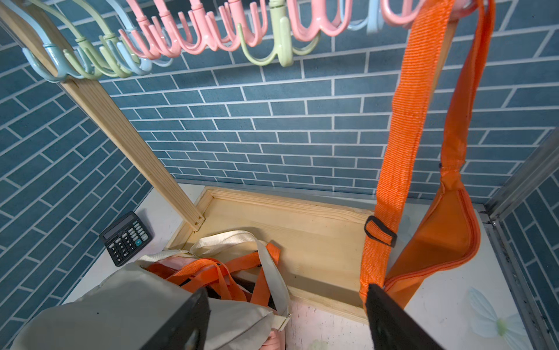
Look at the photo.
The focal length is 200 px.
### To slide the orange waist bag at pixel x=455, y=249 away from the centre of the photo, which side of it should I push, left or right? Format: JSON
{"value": "left"}

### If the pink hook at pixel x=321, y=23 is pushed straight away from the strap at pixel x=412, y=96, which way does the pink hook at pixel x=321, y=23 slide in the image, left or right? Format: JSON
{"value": "left"}

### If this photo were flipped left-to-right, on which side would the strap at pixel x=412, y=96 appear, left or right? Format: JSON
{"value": "left"}

